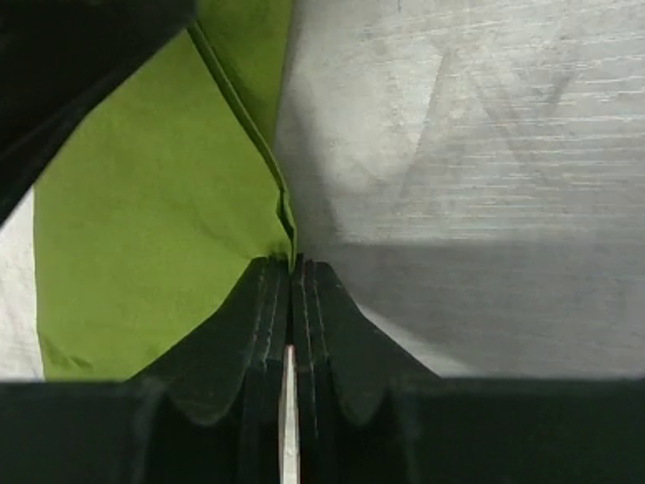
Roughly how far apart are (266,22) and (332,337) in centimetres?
6.8

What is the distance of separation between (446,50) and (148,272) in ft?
0.318

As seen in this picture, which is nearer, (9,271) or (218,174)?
(218,174)

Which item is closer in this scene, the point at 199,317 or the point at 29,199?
the point at 199,317

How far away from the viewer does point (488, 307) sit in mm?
134

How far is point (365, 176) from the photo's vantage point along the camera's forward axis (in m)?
0.137

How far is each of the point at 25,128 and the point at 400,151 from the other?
70mm

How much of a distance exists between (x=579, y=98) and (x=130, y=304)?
0.414 ft

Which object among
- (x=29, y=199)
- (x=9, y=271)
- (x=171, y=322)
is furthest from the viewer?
(x=9, y=271)

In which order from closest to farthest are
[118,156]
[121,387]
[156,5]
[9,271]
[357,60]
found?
[121,387] → [156,5] → [357,60] → [118,156] → [9,271]

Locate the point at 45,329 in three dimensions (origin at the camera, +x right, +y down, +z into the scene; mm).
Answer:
(-87, 27, 203)

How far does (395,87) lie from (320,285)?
4.1cm

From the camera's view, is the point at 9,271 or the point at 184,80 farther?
the point at 9,271

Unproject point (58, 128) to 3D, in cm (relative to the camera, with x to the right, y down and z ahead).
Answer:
(-4.2, -1.8, 10.2)

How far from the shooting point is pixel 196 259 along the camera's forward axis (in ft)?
0.529

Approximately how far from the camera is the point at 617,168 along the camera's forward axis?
0.356ft

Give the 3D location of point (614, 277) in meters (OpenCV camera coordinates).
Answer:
(0.051, 0.006, 0.117)

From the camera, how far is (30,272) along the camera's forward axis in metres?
0.239

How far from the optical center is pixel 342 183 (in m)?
0.142

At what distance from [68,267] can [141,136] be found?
0.056 meters

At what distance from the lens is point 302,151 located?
0.144 meters

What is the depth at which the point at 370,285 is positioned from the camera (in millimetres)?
149

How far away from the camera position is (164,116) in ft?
0.472
